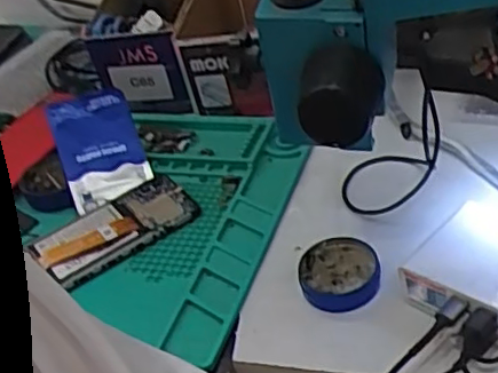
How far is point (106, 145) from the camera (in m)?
0.690
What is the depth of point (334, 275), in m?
0.550
